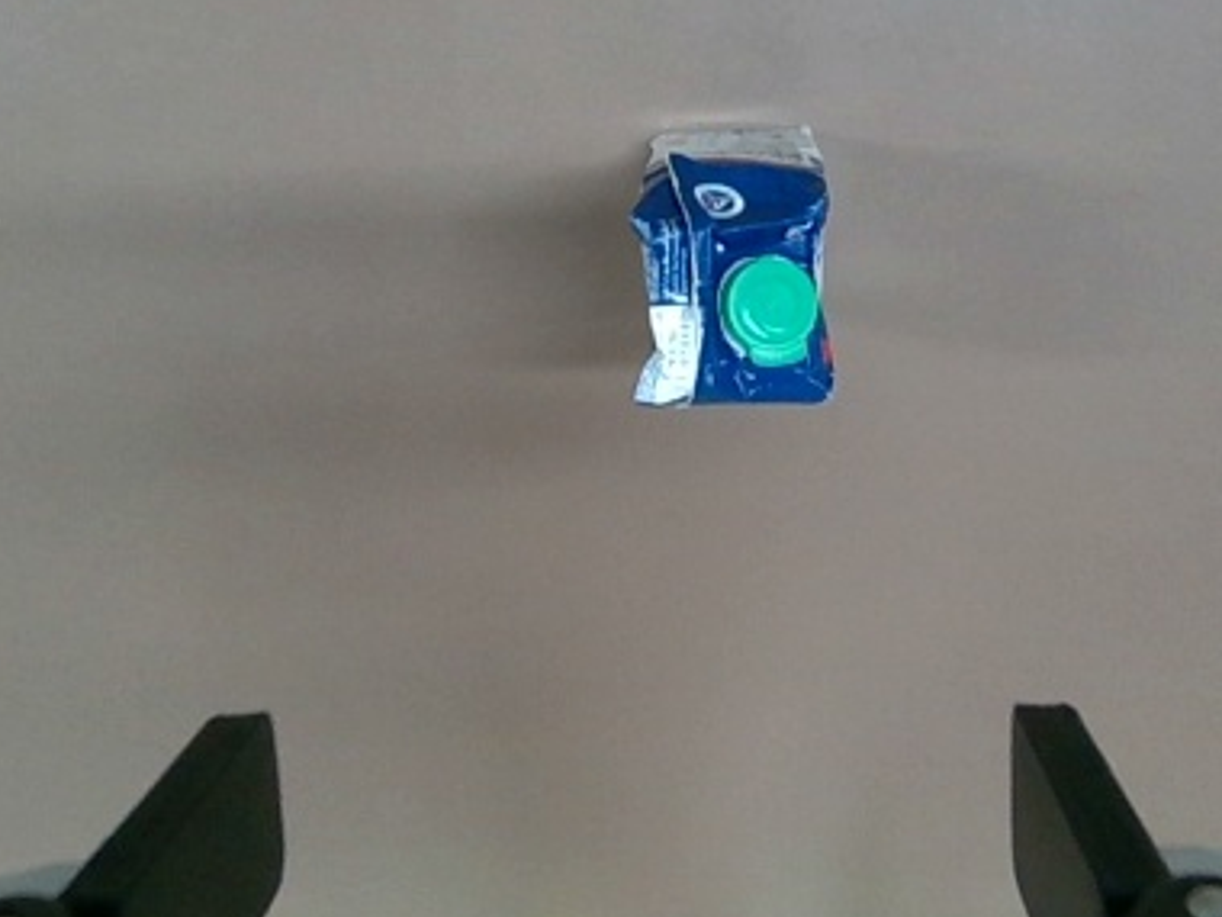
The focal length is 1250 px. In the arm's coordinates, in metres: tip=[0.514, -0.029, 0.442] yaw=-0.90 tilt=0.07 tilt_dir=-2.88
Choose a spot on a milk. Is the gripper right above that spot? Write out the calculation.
Milk: at (744, 307)
Going straight down, the gripper lands at: (709, 322)
Gap right in the picture ≈ 0.012 m
Gap up in the picture ≈ 0.005 m
Picture right, in the arm's axes = (cos(yaw), sin(yaw)) = (cos(-0.90), sin(-0.90)) = (0.622, -0.783)
Picture up, in the arm's axes = (-sin(yaw), cos(yaw)) = (0.783, 0.622)
Move = gap right * picture right + gap up * picture up = 0.012 * (0.622, -0.783) + 0.005 * (0.783, 0.622) = (0.011, -0.006) m
Goal = tip + move = (0.514, -0.029) + (0.011, -0.006) = (0.525, -0.035) m
Length of the move = sqrt(0.011^2 + (-0.006)^2) = 0.013 m
Lined up (within 0.02 m)? 0.013 < 0.02, so yes
